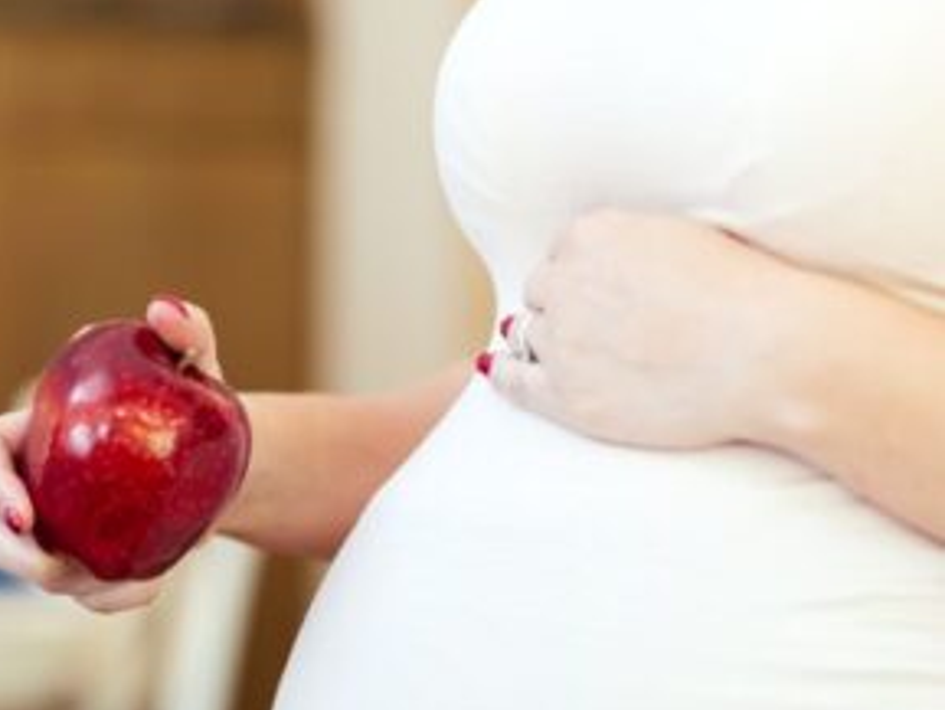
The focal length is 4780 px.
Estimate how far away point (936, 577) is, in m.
1.516
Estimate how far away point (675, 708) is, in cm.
150.0
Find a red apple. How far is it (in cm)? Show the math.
Pixel: (129, 453)
Endpoints: (125, 577), (135, 322)
Size in the image = sqrt((135 - 125)**2 + (577 - 322)**2) = 255 px
Real size ~ 8.0 cm
Distance = focal length * real size / size in the image = 4780 * 8.0 / 255 = 150.0 cm
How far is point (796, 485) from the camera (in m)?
1.520
